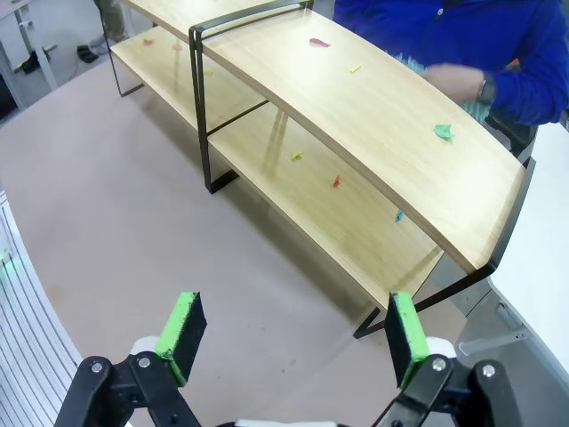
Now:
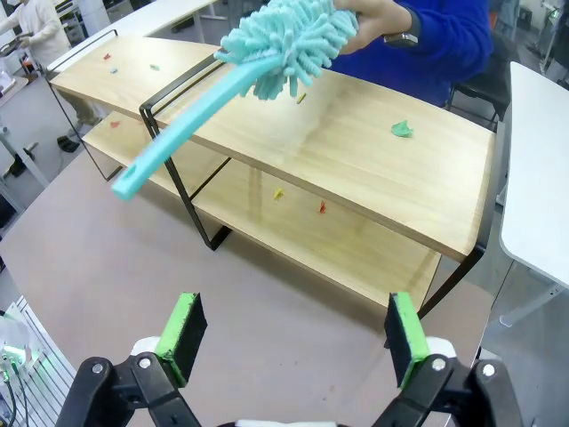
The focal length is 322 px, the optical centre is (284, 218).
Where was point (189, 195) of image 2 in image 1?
[207, 130]
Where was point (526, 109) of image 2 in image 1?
[545, 157]
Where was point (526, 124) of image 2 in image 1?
[541, 170]
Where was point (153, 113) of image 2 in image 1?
[202, 37]
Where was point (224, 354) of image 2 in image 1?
hidden
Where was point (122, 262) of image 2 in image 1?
[115, 181]
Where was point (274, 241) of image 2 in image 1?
[281, 200]
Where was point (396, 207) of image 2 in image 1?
[423, 202]
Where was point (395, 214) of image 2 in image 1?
[421, 208]
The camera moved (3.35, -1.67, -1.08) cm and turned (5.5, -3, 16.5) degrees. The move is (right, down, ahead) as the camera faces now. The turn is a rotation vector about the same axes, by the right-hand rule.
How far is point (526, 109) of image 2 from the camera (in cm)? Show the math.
Same point in image 1: (545, 157)
Lens distortion: too large to triangulate
Estimated depth ≈ 88.3 cm
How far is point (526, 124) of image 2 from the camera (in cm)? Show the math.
Same point in image 1: (541, 170)
Lens distortion: too large to triangulate
Estimated depth ≈ 83.6 cm
